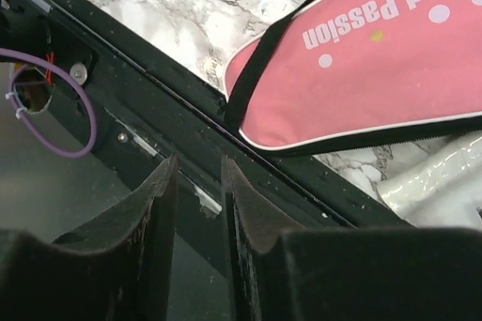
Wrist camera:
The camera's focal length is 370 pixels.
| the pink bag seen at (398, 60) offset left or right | right: 133 mm |
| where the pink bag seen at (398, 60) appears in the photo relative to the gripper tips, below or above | above |
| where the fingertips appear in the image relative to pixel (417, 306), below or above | above |
